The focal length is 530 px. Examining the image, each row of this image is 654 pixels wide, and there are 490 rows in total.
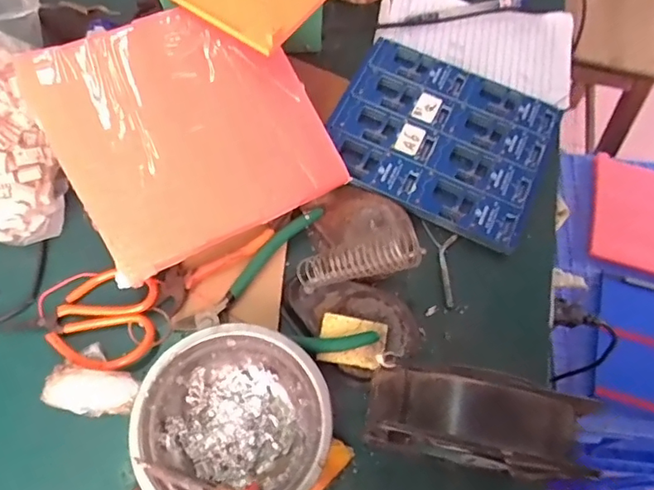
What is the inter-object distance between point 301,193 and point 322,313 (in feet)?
0.31

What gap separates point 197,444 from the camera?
370 millimetres

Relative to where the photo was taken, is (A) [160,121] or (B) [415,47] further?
(B) [415,47]

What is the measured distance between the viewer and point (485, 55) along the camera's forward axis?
21.67 inches

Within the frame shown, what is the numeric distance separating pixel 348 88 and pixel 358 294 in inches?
8.00

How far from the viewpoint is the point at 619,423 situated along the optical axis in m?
0.71

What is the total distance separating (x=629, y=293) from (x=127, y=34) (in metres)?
0.73

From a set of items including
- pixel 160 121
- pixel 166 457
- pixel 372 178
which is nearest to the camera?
pixel 166 457

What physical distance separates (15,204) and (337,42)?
34.3 centimetres

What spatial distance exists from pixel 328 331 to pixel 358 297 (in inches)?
1.51

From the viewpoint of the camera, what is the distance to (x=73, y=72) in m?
0.40

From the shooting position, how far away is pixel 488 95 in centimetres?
51.0

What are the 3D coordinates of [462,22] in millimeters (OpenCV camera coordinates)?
(145, -238, 569)

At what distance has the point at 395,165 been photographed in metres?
0.47

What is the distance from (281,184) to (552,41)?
344mm

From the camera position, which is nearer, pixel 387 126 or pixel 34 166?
pixel 34 166

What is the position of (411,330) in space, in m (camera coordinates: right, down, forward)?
(0.065, 0.066, 0.409)

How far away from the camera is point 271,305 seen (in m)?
0.42

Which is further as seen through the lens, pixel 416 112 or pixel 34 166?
pixel 416 112

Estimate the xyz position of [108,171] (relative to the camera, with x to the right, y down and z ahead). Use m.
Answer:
(-0.160, -0.053, 0.388)

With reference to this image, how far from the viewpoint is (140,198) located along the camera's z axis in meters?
0.39

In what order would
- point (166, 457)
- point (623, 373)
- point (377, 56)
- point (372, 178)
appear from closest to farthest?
point (166, 457), point (372, 178), point (377, 56), point (623, 373)

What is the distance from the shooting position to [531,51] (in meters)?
0.55
